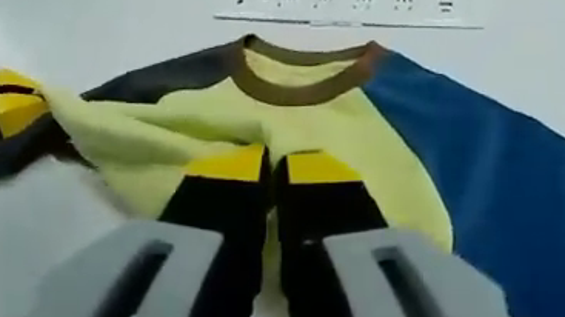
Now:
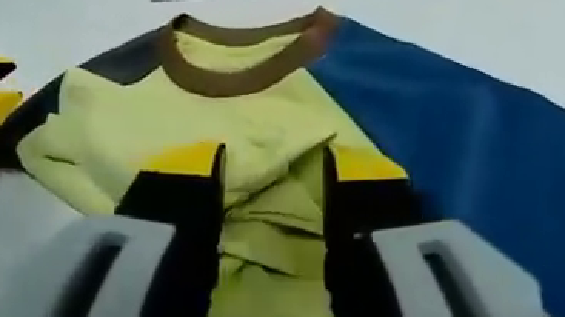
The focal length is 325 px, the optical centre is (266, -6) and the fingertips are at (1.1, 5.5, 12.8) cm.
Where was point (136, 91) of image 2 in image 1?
[205, 95]
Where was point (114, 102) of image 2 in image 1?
[185, 102]
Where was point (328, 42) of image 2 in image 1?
[379, 69]
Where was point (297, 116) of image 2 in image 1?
[350, 127]
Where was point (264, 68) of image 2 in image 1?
[323, 85]
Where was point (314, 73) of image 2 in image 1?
[367, 93]
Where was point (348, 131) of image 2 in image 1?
[393, 143]
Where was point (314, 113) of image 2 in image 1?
[365, 125]
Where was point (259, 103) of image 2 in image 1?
[317, 114]
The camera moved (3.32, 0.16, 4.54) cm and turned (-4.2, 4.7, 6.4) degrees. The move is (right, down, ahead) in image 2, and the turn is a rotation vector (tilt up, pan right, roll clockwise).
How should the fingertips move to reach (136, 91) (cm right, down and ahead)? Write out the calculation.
In image 1: (205, 95)
Lens distortion: too large to triangulate
Estimated depth: about 22.5 cm
Right of the camera: about -9.9 cm
Down from the camera: about 7.4 cm
From the fingertips = (right, down, depth) - fingertips = (-9.9, 7.4, 22.5) - (1.1, 5.5, 12.8) = (-11.0, 1.9, 9.7) cm
Between the fingers? no
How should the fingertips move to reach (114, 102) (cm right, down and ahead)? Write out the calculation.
In image 1: (185, 102)
Lens distortion: too large to triangulate
Estimated depth: about 21.7 cm
Right of the camera: about -11.5 cm
Down from the camera: about 8.2 cm
From the fingertips = (right, down, depth) - fingertips = (-11.5, 8.2, 21.7) - (1.1, 5.5, 12.8) = (-12.6, 2.7, 8.9) cm
Between the fingers? no
